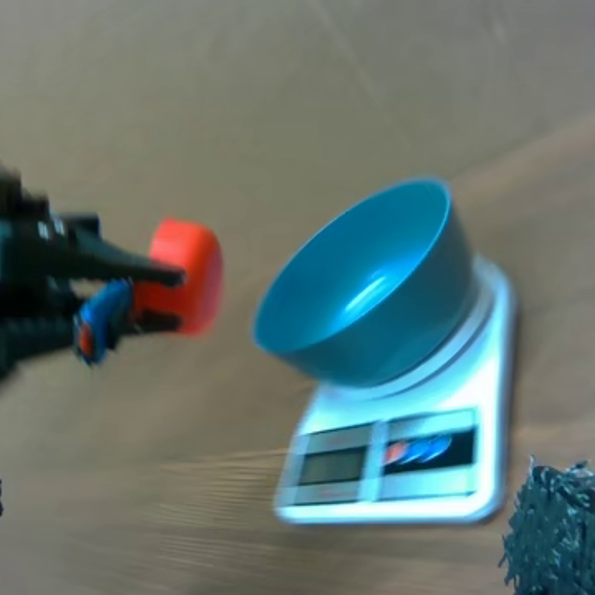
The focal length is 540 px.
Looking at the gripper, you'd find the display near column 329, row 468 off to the right in this shot.
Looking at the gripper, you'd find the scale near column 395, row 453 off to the right in this shot.
